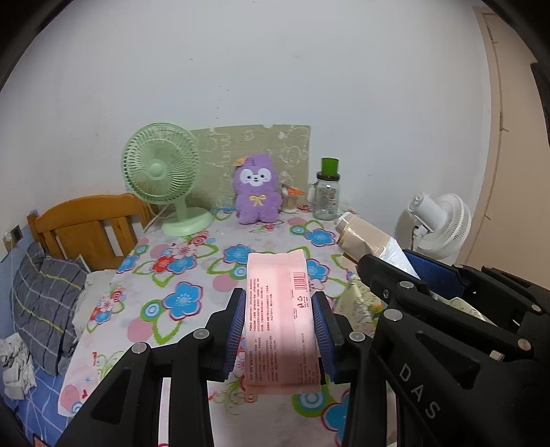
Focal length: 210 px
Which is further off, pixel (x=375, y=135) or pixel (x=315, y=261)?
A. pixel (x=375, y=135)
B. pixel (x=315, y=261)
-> A.
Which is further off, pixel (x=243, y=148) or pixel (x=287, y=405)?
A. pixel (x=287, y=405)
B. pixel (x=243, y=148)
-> B.
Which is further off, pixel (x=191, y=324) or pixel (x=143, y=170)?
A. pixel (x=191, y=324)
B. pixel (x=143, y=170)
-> B.
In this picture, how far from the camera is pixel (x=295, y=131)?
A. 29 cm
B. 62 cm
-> B.
